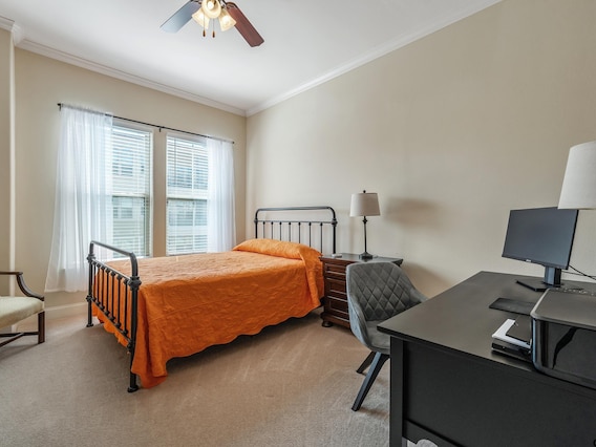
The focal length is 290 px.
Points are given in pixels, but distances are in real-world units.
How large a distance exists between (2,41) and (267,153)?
9.52 feet

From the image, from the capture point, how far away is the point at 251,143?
4.68 metres

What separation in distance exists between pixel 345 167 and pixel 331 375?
219cm

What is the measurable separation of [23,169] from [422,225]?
158 inches

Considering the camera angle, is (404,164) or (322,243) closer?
(404,164)

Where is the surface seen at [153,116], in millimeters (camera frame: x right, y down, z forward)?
(-1887, -1394, 3772)

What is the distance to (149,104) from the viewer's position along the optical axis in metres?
3.75

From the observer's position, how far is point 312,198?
3.74 meters

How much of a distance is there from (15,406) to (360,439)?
200 cm

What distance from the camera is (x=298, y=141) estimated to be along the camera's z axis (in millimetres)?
3912

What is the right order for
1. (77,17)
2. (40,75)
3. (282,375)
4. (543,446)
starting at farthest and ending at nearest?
(40,75), (77,17), (282,375), (543,446)

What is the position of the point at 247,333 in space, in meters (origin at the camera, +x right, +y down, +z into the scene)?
(-0.44, 0.95, 2.50)

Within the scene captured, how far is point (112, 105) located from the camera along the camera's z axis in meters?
3.47

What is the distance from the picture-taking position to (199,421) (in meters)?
1.61

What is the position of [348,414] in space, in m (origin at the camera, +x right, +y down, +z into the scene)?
(0.29, 1.10, 1.65)

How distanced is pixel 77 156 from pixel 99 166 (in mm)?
213

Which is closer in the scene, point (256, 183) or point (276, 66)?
point (276, 66)

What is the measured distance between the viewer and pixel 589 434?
71 centimetres

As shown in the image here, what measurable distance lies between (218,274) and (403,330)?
68.4 inches

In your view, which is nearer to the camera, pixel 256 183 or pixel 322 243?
pixel 322 243

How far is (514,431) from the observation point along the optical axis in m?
0.80

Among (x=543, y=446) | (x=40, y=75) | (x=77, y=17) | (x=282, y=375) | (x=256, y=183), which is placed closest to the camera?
(x=543, y=446)

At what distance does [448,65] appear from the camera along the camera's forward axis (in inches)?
99.4
